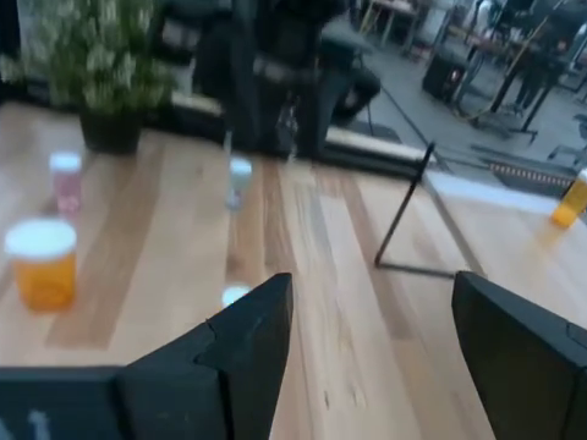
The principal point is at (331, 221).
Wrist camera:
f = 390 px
**Question:** what's the x/y/z offset of the small pink bottle from the fingertips in millimetres? camera axes: x right, y down, z forward
**Answer:** (-287, -81, 287)

